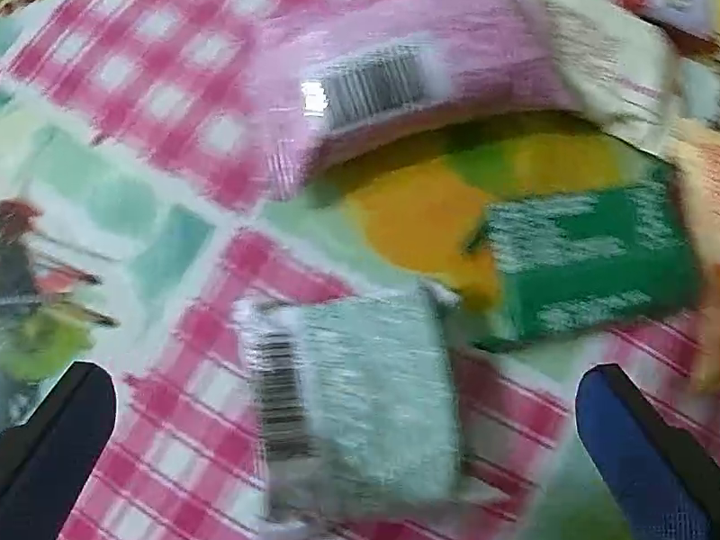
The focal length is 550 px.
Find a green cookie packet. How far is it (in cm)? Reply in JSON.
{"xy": [352, 382], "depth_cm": 13.4}
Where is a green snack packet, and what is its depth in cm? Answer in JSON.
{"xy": [577, 260], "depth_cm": 14.8}
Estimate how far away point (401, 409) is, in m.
0.13
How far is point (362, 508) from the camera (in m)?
0.12
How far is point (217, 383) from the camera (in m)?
0.15
